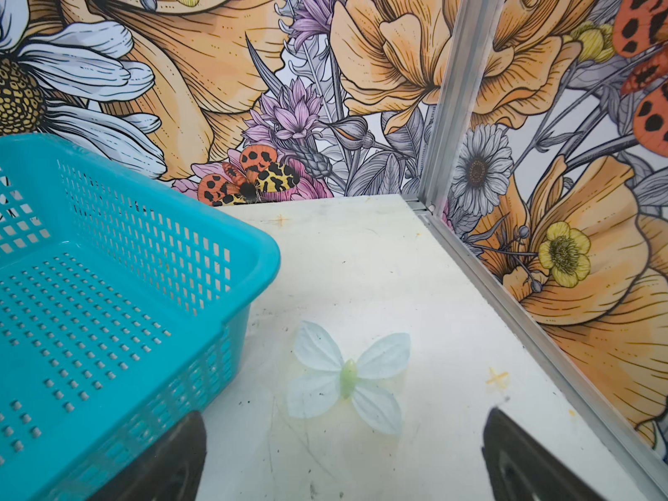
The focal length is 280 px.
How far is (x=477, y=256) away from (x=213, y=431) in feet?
1.306

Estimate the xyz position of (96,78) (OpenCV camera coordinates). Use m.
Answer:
(-0.269, -0.183, 0.340)

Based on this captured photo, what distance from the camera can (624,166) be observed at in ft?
0.773

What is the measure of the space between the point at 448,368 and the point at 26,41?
0.514m

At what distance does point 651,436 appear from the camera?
0.730 ft

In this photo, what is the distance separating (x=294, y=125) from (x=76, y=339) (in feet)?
1.087

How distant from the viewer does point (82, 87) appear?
0.341 meters

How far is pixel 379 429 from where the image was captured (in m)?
0.190

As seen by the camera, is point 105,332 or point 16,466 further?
point 105,332

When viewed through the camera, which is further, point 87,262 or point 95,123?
point 95,123

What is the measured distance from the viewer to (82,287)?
28.3 cm

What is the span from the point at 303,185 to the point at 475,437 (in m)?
0.385

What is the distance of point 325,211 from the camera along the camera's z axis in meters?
0.416

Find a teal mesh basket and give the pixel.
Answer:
(81, 303)

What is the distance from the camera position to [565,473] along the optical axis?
0.199 ft

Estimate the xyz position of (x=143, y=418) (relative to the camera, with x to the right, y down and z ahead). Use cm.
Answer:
(-9.1, 7.6, 13.4)

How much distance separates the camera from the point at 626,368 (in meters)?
0.239

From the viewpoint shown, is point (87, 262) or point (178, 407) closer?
point (178, 407)
